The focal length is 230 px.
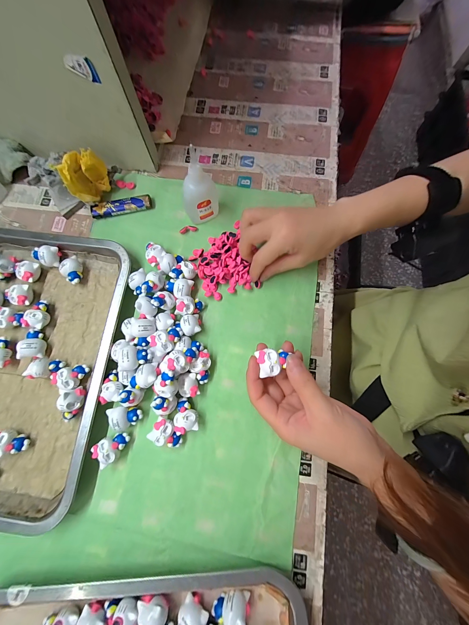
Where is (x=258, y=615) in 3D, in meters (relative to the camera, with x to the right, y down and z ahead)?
(0.022, 0.285, 0.216)

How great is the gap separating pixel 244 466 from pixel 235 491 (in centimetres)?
2.4

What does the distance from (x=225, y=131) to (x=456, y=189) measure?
31.1cm

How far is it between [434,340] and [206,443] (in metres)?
0.272

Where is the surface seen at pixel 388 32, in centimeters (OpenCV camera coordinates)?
(47.7, -86.6, 70.9)

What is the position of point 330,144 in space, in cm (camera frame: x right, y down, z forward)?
(14.3, -25.1, 34.2)

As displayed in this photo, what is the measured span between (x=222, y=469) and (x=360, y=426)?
5.90 inches

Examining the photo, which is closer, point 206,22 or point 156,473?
point 156,473

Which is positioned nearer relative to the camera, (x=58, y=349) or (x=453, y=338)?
(x=453, y=338)

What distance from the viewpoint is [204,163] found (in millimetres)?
338

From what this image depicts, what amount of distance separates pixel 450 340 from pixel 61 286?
448 millimetres

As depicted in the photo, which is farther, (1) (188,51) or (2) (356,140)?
(2) (356,140)

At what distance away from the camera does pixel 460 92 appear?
1.091m

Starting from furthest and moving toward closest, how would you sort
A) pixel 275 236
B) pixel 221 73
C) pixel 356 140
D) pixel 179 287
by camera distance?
pixel 356 140
pixel 221 73
pixel 179 287
pixel 275 236

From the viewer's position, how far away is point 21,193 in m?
0.330

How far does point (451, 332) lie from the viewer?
245 mm

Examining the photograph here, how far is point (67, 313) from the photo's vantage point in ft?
0.937

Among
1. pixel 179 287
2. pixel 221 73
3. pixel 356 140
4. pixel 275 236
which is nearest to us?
pixel 275 236

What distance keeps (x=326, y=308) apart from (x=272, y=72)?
0.409 meters

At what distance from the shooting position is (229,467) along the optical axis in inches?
9.70

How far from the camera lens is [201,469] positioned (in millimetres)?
247

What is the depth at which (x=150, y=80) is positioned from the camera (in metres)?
0.361

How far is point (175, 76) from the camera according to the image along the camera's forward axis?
0.371 meters
